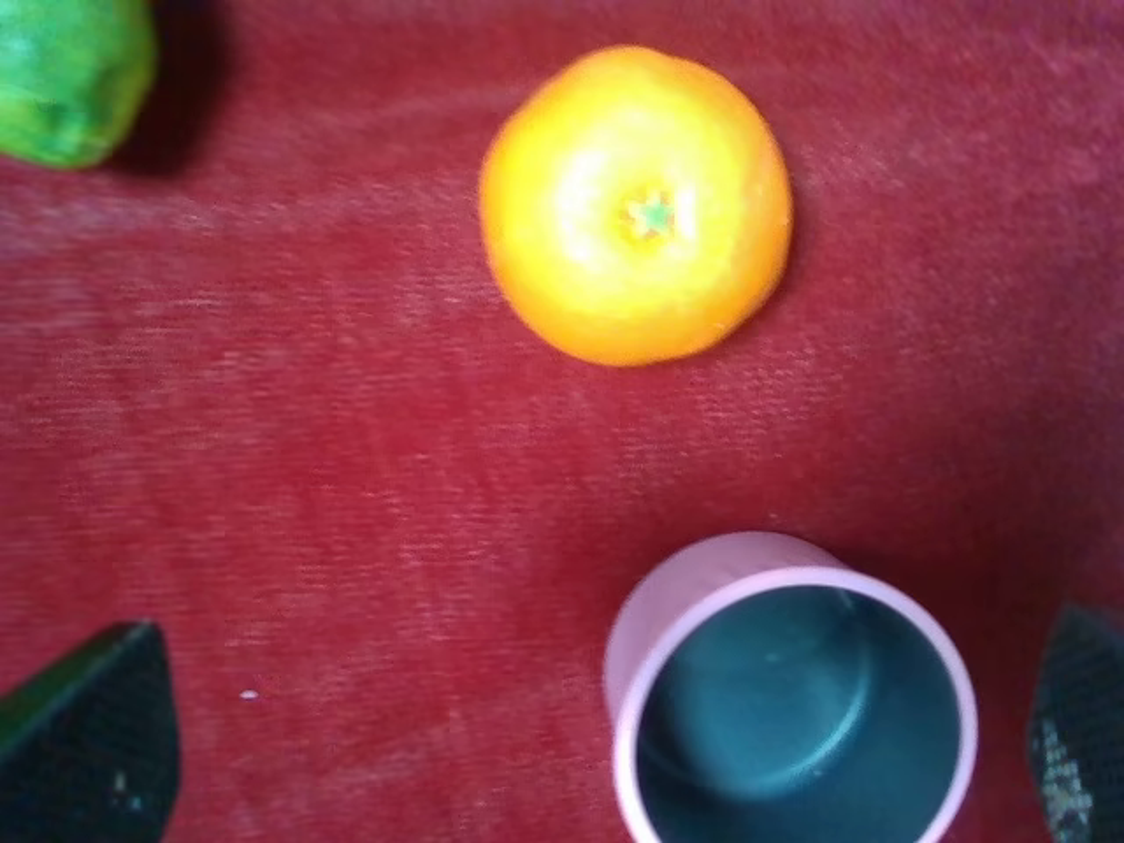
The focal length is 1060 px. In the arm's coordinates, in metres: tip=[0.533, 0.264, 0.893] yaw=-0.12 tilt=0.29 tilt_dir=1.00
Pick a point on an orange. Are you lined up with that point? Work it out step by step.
Orange: pixel (638, 197)
Where the gripper would land: (500, 448)
Error right in the image ≈ 0.028 m
Error up in the image ≈ 0.064 m
Image right, in the arm's axes = (cos(yaw), sin(yaw)) = (cos(-0.12), sin(-0.12)) = (0.993, -0.120)
Image up, in the arm's axes = (-sin(yaw), cos(yaw)) = (0.120, 0.993)
Move = error right * image right + error up * image up = 0.028 * (0.993, -0.120) + 0.064 * (0.120, 0.993) = (0.035, 0.060) m
New position = tip + move = (0.533, 0.264) + (0.035, 0.060) = (0.568, 0.324) m
Length of the move = sqrt(0.035^2 + 0.060^2) = 0.069 m
Lined up (within 0.02 m)? 0.069 >= 0.02, so no
